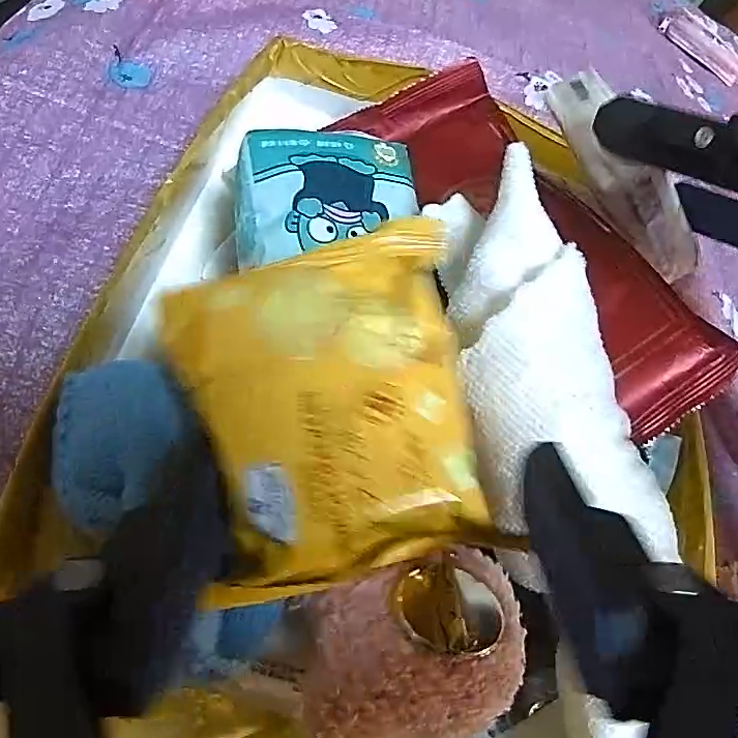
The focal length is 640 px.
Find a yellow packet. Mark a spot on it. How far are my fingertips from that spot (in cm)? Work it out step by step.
Where the fingertips would meet: pixel (370, 471), depth ≈ 13.1 cm
Yellow packet: pixel (314, 366), depth ≈ 12.2 cm
Ahead = object depth - fingertip depth = 12.2 - 13.1 = -0.9 cm
Right of the fingertips ≈ -1.1 cm
Down from the fingertips ≈ -2.3 cm
Straight-line distance = √(ahead² + right² + down²) = √((-0.9)² + (-1.1)² + (-2.3)²) = 2.7 cm
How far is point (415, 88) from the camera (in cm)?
24.4
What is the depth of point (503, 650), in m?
0.110
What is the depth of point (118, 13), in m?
0.253
